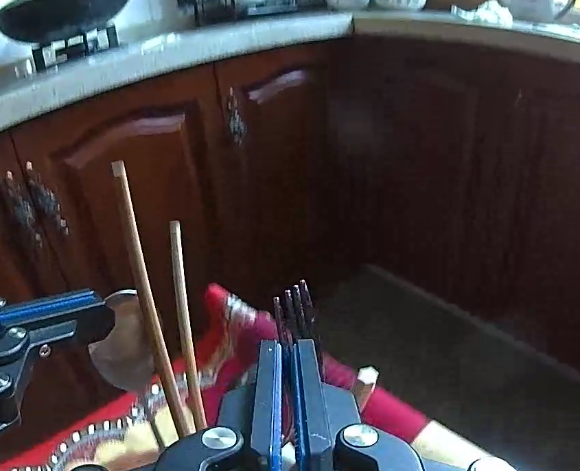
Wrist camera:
Question: Need the closer of the point at (362, 224) and the point at (165, 437) to the camera. Reply in plain English.
Answer: The point at (165, 437).

Question: For the point at (511, 295) and the point at (557, 86), whose distance to the camera is larger? Reply in plain English.
Answer: I'd go with the point at (511, 295).

Question: Compute the depth of the point at (377, 233) in camera coordinates. Reply in plain English.
Answer: About 119.9 centimetres.

Question: What's the camera depth reading for the point at (285, 236)? Reply in plain English.
Answer: About 106.9 centimetres.

Question: Depth to the point at (196, 59), please. Reply in plain English.
Answer: Its depth is about 71.3 centimetres.

